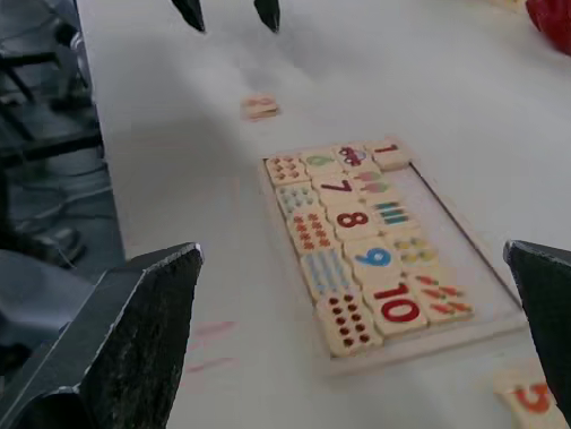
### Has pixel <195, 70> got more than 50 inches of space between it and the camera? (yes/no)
No.

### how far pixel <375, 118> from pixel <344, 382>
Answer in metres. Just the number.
0.265

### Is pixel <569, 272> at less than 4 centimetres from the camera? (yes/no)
No.

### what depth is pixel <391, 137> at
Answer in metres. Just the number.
0.377

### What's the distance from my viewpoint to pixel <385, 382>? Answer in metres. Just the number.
0.207

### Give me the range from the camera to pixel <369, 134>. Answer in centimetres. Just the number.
38.4

